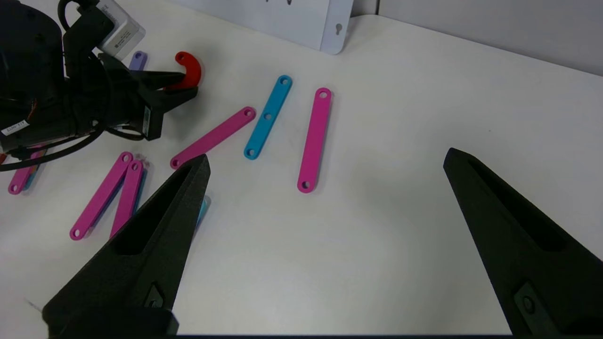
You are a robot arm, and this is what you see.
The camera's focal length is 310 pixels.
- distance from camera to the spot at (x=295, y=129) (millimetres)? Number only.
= 387
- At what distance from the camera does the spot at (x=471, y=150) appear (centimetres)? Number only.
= 35
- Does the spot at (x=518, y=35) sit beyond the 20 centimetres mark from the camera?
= Yes.
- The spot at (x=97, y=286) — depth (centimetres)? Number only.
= 8
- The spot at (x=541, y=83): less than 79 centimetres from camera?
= Yes.
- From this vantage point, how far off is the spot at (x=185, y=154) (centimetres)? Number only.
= 40
